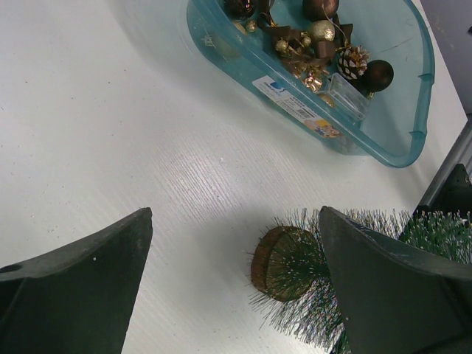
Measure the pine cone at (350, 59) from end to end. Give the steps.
Actual size ~ 4.3 cm
Opposite edges: (342, 51), (364, 73)
Apparent size = sqrt((364 - 342)**2 + (73 - 51)**2) = 31 px
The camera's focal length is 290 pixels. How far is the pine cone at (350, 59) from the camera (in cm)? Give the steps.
Depth = focal length * actual size / apparent size = 290 * 4.3 / 31 = 40.2 cm
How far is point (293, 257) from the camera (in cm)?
30.8
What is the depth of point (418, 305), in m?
0.067
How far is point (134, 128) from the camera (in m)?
0.270
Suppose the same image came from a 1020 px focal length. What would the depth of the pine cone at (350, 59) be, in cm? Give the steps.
Depth = focal length * actual size / apparent size = 1020 * 4.3 / 31 = 141.5 cm
